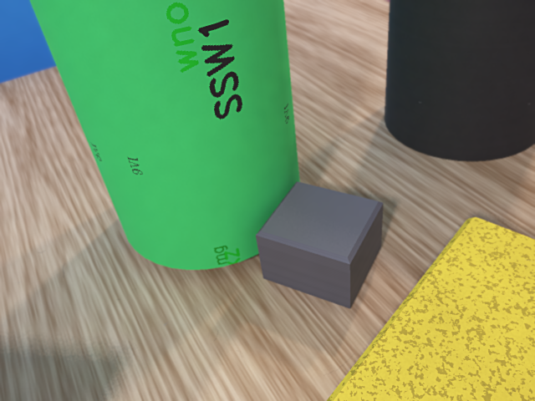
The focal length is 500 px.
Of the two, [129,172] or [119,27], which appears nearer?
[119,27]

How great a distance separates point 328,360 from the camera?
0.518 feet

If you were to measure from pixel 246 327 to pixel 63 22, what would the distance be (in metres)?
0.109

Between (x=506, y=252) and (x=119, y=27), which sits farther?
(x=506, y=252)

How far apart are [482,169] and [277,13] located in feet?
0.408

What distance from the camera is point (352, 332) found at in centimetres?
16.5

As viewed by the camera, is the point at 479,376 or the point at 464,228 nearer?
the point at 479,376

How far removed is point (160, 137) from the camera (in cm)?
14.8

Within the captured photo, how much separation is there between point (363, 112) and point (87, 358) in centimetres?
18.1

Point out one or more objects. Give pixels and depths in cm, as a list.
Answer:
- block (321, 242): 16.3 cm

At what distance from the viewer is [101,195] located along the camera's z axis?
0.782ft

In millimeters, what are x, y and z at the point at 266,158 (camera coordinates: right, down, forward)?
(0, -14, 168)

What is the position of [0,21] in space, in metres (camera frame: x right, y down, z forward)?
(-0.200, -0.134, 0.374)

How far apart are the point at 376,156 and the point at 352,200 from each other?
6.7 centimetres

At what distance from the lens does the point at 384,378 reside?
0.410 ft

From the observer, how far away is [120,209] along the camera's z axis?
0.182m

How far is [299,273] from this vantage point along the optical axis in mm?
172

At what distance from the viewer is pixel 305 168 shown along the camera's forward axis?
0.776 feet
